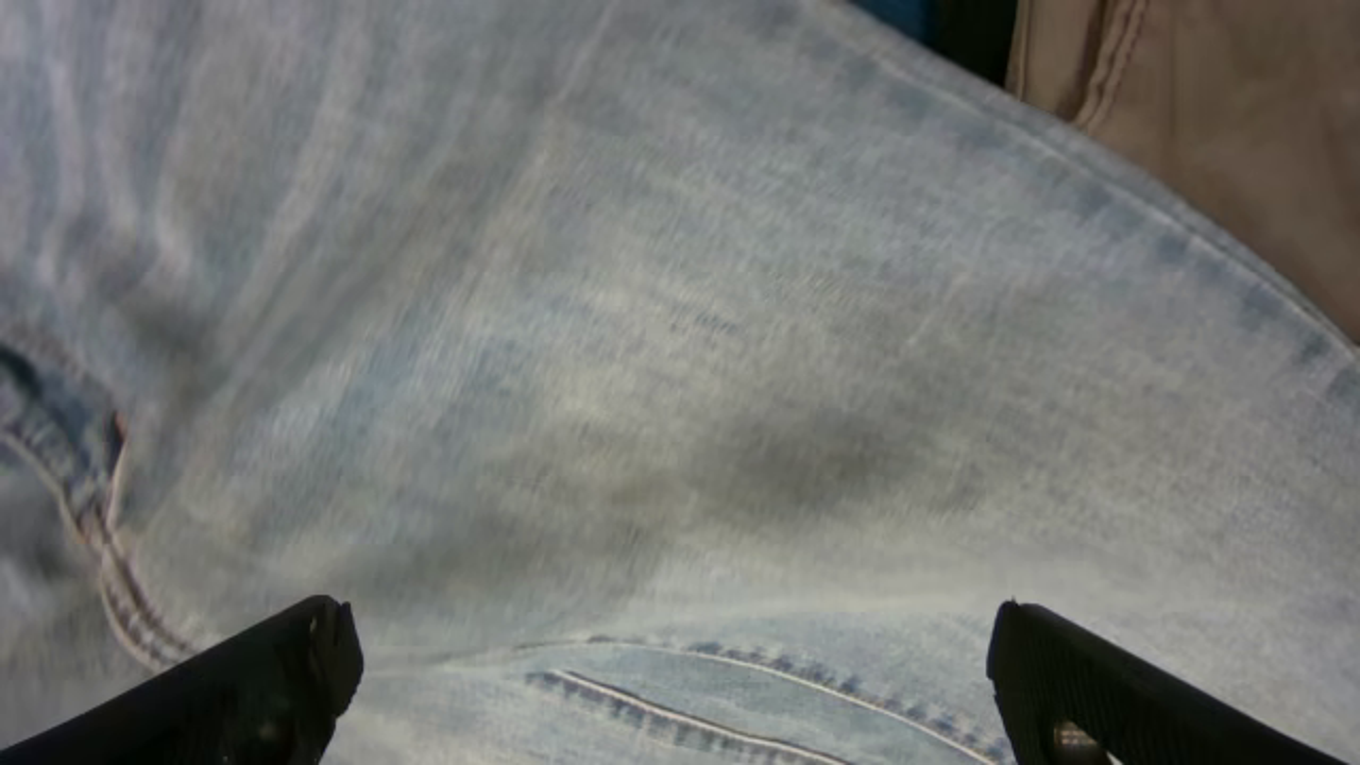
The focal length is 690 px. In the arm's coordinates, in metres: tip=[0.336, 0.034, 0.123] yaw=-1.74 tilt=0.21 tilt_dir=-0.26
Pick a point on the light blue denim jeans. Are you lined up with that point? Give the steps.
Light blue denim jeans: pixel (640, 341)
Spot straight below the gripper: (668, 412)
Error right in the picture ≈ -0.009 m
Error up in the picture ≈ 0.021 m
Picture right, in the arm's axes = (cos(yaw), sin(yaw)) = (cos(-1.74), sin(-1.74)) = (-0.168, -0.986)
Picture up, in the arm's axes = (-sin(yaw), cos(yaw)) = (0.986, -0.168)
Move = error right × picture right + error up × picture up = -0.009 × (-0.168, -0.986) + 0.021 × (0.986, -0.168) = (0.022, 0.005) m
Goal = tip + move = (0.336, 0.034) + (0.022, 0.005) = (0.358, 0.039) m
Distance to move = √(0.022² + 0.005²) = 0.023 m
Lined up (within 0.02 m)? 0.023 ≥ 0.02, so no
